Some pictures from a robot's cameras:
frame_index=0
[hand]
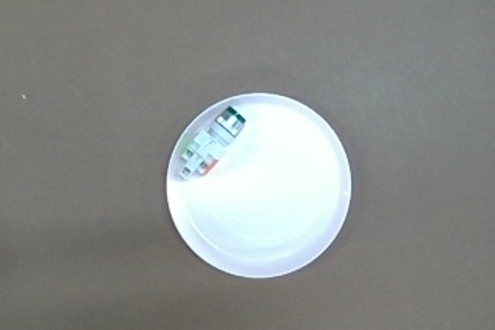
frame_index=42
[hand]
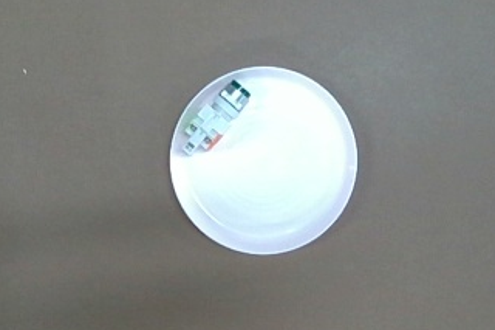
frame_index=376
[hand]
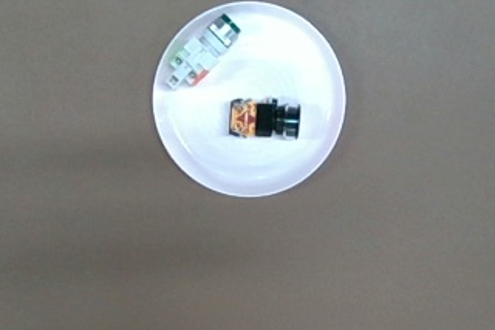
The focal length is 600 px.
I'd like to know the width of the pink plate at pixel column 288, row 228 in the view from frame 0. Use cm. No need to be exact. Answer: 19 cm.
